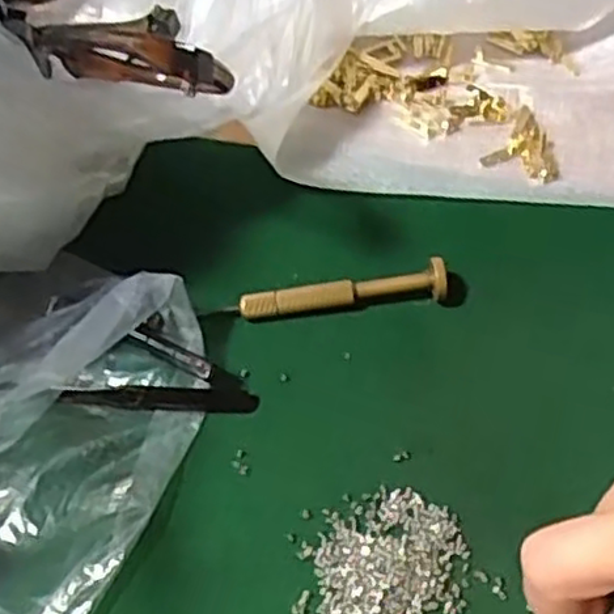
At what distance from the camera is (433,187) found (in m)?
0.332

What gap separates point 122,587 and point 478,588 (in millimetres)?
108

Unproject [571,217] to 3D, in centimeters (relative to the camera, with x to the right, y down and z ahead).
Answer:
(10.4, -3.5, 32.6)

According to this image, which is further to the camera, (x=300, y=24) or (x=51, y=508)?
(x=300, y=24)

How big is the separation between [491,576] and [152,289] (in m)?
0.142

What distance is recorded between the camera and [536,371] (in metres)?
0.290

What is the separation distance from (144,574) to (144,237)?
0.412ft

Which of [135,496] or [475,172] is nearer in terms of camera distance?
[135,496]

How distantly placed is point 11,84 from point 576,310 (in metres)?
0.203

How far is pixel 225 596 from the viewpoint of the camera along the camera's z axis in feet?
0.816

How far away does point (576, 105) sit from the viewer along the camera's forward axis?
1.170 ft

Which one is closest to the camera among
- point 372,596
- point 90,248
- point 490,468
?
point 372,596

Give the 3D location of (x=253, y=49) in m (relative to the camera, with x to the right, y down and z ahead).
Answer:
(-0.019, -0.092, 0.308)

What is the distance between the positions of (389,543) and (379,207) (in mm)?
136

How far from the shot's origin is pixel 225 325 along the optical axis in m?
0.302

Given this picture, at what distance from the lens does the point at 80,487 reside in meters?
0.270

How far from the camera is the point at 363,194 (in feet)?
1.087

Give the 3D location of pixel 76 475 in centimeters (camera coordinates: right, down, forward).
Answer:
(-7.4, 5.5, 27.2)

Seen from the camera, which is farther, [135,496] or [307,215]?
[307,215]

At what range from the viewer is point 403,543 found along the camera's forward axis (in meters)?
0.253

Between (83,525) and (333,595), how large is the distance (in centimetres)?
8.1

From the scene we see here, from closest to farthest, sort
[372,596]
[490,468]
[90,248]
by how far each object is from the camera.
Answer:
[372,596]
[490,468]
[90,248]

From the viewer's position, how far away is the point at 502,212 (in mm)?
329
